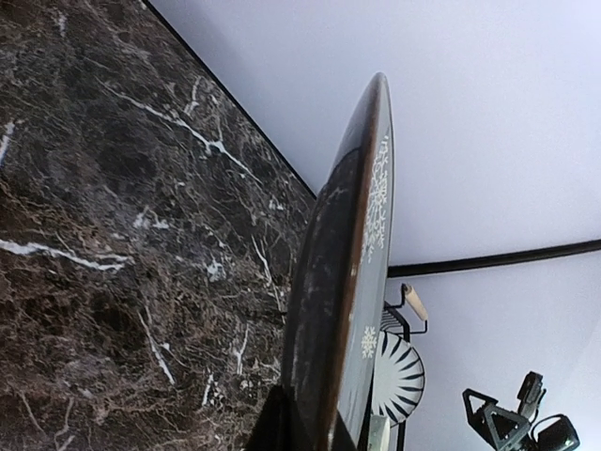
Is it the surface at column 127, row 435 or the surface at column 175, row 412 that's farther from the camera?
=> the surface at column 175, row 412
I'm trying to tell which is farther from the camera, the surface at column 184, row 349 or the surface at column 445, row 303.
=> the surface at column 445, row 303
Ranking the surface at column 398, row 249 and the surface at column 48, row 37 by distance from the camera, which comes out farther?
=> the surface at column 398, row 249
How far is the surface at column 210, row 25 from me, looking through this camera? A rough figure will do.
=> 362 millimeters
